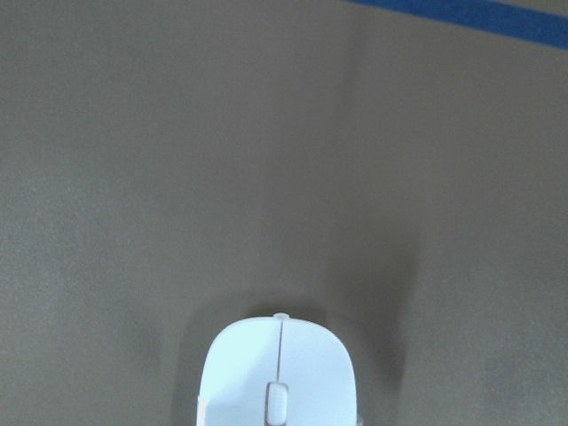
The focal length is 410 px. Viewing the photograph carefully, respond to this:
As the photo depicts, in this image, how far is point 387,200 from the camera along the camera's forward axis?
0.16m

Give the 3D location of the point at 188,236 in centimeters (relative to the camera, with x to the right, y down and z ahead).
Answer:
(-4.0, 0.9, 17.1)

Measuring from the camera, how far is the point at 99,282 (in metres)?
0.18

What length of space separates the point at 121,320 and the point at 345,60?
0.14 meters

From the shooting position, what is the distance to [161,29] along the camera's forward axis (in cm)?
15.8

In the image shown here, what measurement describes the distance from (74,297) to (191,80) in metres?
0.11

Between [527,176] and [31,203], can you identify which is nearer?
[527,176]

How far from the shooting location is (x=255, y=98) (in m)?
0.16

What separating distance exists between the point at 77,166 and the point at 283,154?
0.282ft

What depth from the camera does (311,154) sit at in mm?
161

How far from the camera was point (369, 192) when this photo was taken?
161mm

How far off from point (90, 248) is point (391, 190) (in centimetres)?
12.8

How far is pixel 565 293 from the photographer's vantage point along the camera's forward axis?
0.526 feet

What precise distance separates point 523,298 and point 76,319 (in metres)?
0.19

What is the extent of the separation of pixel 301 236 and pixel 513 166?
0.09 metres

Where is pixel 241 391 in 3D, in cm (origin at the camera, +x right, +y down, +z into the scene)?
(-1.6, 6.6, 15.3)

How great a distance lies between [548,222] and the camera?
15.7cm

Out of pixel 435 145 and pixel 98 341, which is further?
pixel 98 341

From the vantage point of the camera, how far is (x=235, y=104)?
0.526 feet

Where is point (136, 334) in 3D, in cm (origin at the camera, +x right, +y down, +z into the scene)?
(-6.5, 5.2, 18.0)
